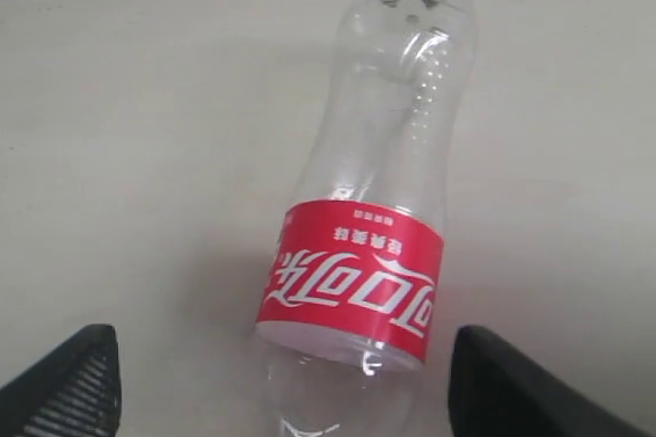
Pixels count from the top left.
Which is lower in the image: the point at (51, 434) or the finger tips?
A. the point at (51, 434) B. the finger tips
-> A
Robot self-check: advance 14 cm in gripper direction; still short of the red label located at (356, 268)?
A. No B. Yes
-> A
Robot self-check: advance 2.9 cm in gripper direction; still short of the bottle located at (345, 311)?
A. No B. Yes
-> B
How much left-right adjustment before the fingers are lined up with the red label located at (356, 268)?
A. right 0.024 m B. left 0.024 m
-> A
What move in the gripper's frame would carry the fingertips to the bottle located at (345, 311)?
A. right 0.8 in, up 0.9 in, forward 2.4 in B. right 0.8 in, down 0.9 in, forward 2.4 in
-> B
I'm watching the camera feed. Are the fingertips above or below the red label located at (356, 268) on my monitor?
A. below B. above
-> A
